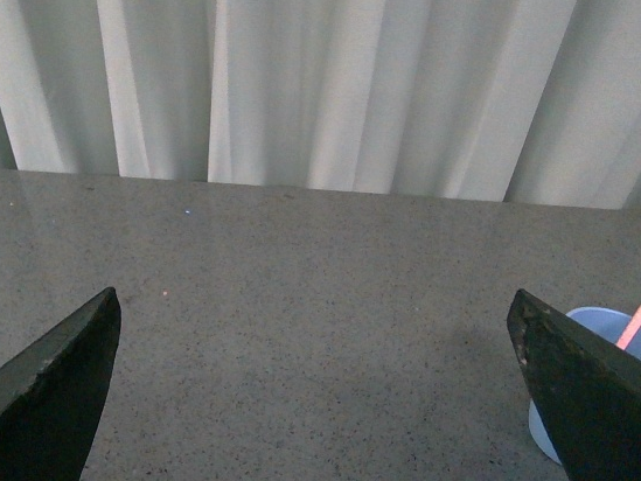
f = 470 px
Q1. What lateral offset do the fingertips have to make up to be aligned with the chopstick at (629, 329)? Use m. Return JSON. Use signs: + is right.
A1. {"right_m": 0.224}

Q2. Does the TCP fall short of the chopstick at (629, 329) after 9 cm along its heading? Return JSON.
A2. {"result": true}

